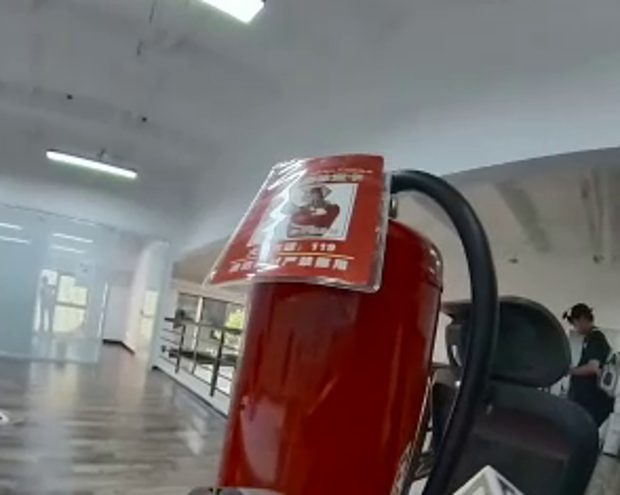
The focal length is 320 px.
> What depth would a depth sensor at the camera report for pixel (254,329)?
Approximately 0.2 m.
> From where this photo was taken, how far away is pixel (458,152)?
Approximately 2.1 m.
> In three-dimensional space, how far apart are pixel (91,390) and pixel (458,152)?
Approximately 4.0 m.
> Depth reading at pixel (91,390)?
Approximately 2.7 m.
> what is distance of pixel (420,93) to the camera
Approximately 2.4 m.
> Measure how far pixel (424,224) and pixel (205,413) are from each other.
Approximately 4.8 m.
> Is pixel (424,224) nearer than 10 m to the camera or not? Return a boolean.
True
> Tell me: pixel (205,413) or pixel (81,127), which is nearer the camera?
Pixel (205,413).
